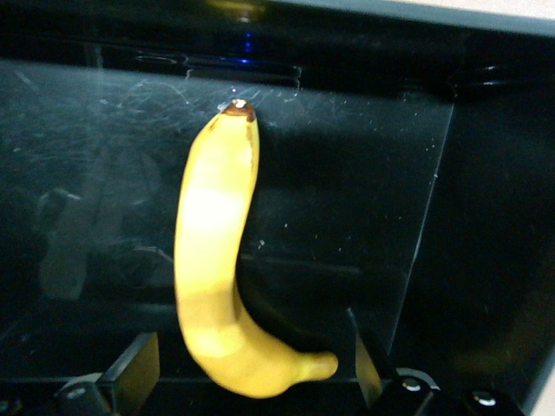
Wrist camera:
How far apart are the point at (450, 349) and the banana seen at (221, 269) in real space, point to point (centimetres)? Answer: 13.4cm.
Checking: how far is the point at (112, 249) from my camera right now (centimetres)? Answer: 20.3cm.
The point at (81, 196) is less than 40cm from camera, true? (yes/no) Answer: Yes.
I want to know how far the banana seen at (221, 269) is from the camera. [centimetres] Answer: 17.3cm.
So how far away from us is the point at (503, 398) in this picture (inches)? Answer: 3.7in.
